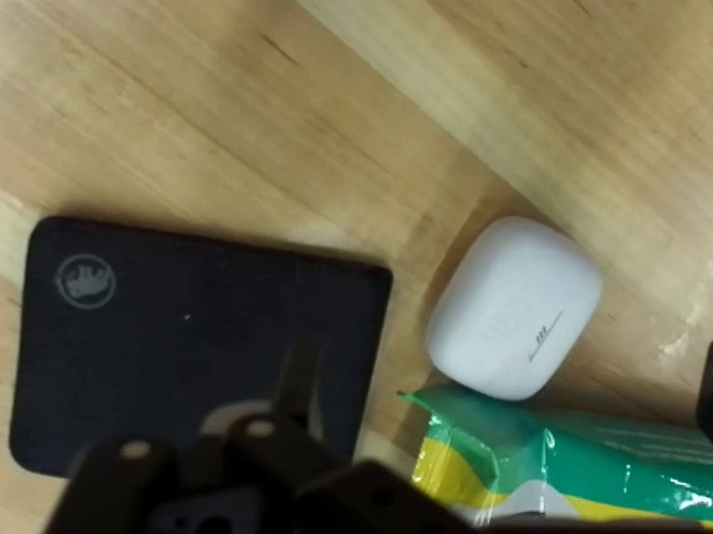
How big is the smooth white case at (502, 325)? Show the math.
Physical span ≈ 6.1 cm
Endpoints: (465, 385), (561, 234)
Span in the image = sqrt((561 - 465)^2 + (385 - 234)^2) = 179 px
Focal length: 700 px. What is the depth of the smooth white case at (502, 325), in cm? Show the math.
Depth = focal length * physical span / span in the image = 700 * 6.1 / 179 = 23.9 cm
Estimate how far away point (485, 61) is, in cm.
23.1
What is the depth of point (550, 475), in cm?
23.6
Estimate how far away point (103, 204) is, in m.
0.232
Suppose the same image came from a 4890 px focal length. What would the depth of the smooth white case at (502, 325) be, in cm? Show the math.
Depth = focal length * physical span / span in the image = 4890 * 6.1 / 179 = 166.6 cm
